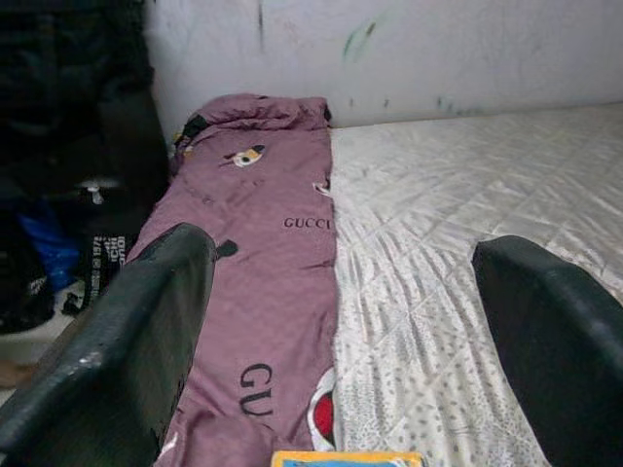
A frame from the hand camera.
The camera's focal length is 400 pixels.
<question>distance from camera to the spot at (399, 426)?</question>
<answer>18.4 inches</answer>
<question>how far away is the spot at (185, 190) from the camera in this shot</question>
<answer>39.3 inches</answer>
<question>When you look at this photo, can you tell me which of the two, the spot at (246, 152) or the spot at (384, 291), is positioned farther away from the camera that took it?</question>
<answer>the spot at (246, 152)</answer>
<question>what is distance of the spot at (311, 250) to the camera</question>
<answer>29.7 inches</answer>
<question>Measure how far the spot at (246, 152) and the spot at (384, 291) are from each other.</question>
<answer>26.8 inches</answer>
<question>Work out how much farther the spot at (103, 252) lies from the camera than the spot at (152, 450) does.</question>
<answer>41.1 inches</answer>
